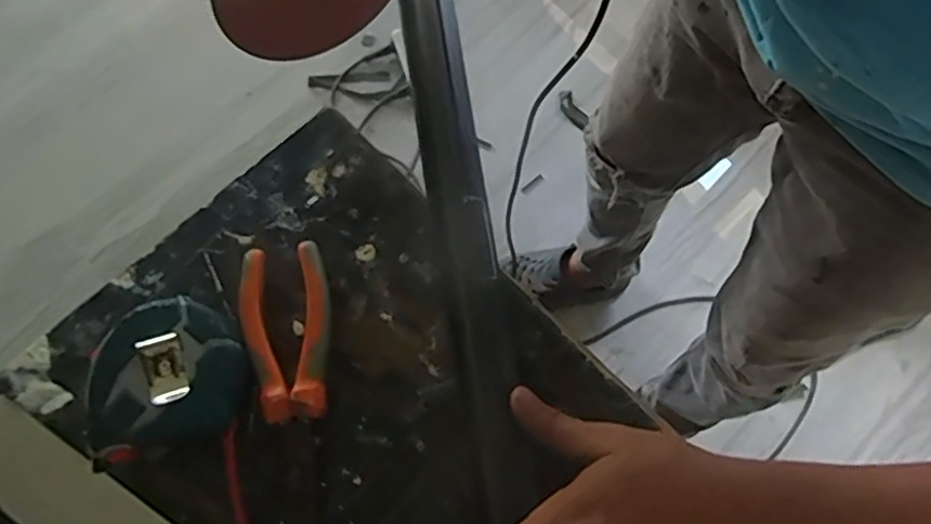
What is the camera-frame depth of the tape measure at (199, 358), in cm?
38.9
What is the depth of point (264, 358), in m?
0.39
